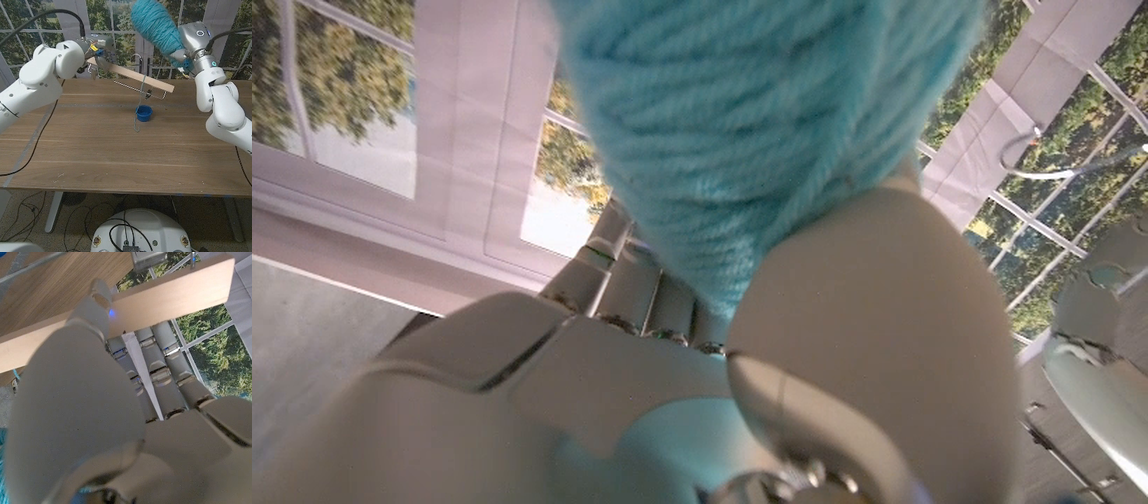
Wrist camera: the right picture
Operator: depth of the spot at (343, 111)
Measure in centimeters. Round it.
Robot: about 41 cm
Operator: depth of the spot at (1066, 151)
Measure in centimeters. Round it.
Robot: about 54 cm
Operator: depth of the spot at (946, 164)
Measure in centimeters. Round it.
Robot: about 52 cm
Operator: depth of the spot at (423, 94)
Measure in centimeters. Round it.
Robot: about 41 cm
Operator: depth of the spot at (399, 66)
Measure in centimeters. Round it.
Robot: about 39 cm
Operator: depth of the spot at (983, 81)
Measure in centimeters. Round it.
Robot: about 47 cm
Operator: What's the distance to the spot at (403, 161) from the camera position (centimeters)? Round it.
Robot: about 45 cm
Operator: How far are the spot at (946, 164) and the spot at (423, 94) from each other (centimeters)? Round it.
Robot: about 79 cm
